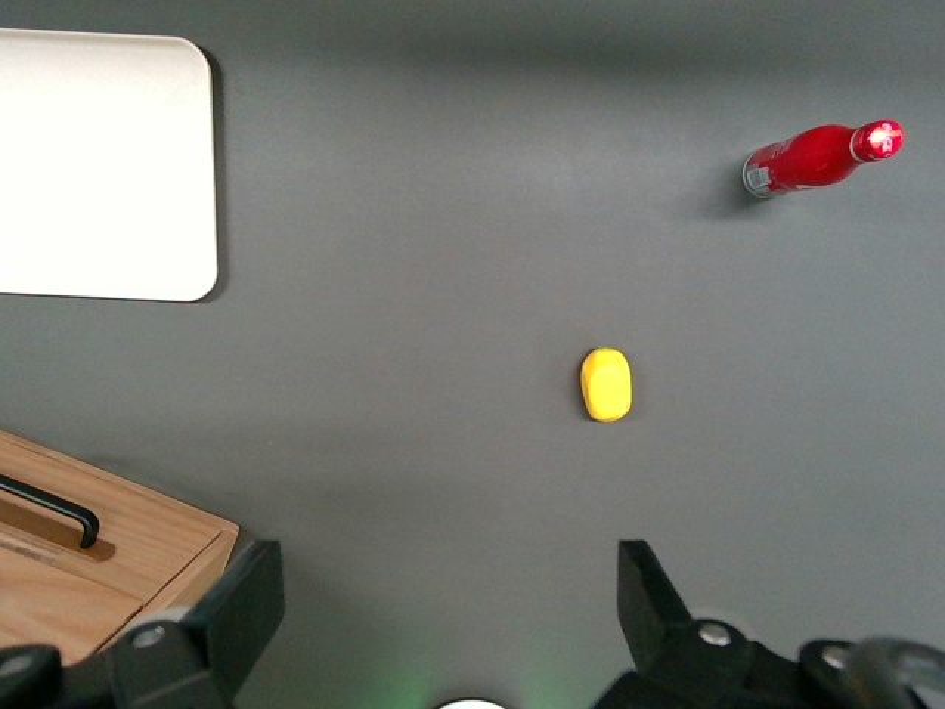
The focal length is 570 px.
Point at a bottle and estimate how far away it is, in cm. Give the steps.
Location: (821, 155)
Edge pixels: (815, 127), (829, 183)
Apparent span = sqrt((829 - 815)**2 + (183 - 127)**2) = 58 px
Real span ~ 4.9 cm
Depth = focal length * real span / apparent span = 570 * 4.9 / 58 = 48.2 cm
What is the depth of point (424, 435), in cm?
64.6
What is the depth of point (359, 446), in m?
0.648
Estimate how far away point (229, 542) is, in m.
0.639
